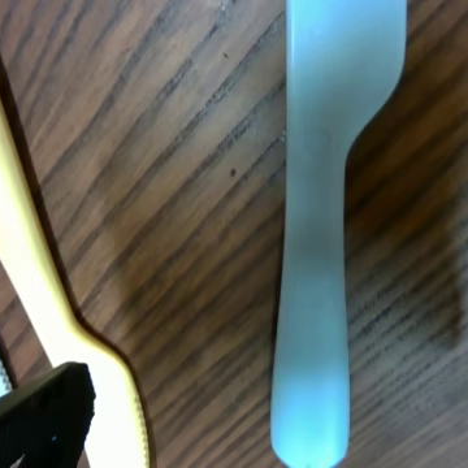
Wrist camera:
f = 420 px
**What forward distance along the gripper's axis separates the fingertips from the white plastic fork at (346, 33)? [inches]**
Roughly 0.8 in.

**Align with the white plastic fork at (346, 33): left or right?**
Easy: right.

